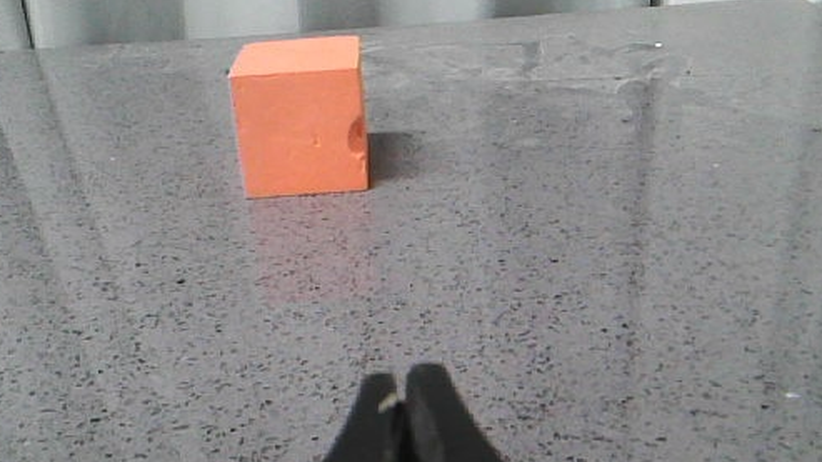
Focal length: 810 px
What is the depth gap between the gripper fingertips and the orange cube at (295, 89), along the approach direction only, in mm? Around 276 mm forward.
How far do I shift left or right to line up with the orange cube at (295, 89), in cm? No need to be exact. 5 cm left or so.
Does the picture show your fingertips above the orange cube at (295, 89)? No.
